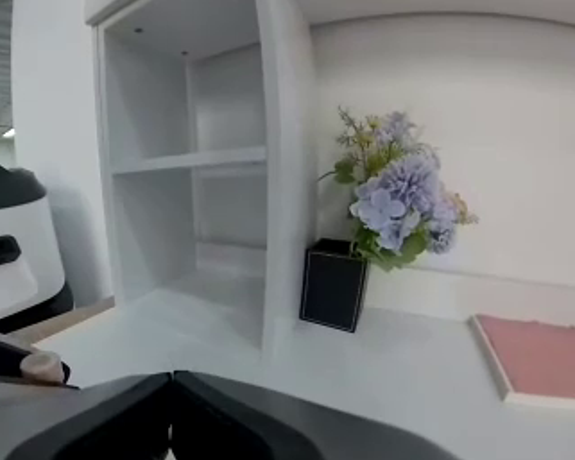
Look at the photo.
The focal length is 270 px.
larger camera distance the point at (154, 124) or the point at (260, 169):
the point at (260, 169)
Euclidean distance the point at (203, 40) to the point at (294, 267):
16.4 in
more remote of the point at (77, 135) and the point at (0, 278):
the point at (77, 135)
